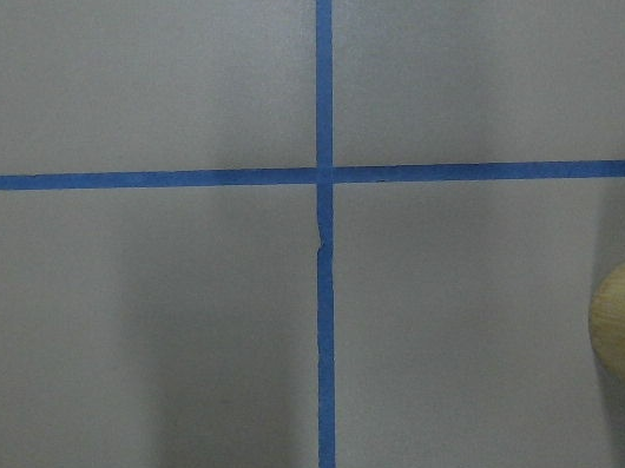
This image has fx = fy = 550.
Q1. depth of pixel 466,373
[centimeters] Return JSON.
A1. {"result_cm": 33.1}

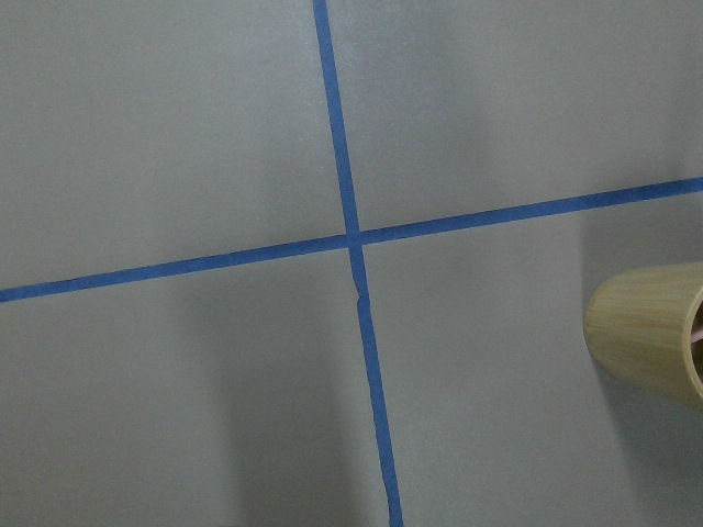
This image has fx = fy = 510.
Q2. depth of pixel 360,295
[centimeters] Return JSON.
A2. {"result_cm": 37.5}

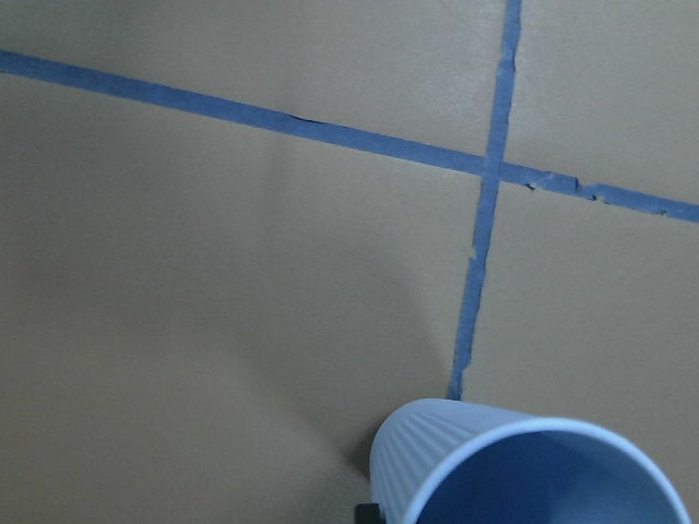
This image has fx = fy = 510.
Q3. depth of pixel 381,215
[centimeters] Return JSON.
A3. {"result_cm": 24.7}

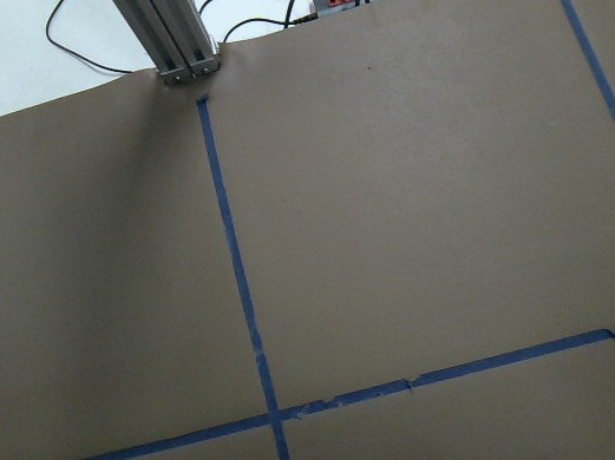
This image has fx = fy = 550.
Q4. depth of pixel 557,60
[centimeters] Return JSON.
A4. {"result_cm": 55.9}

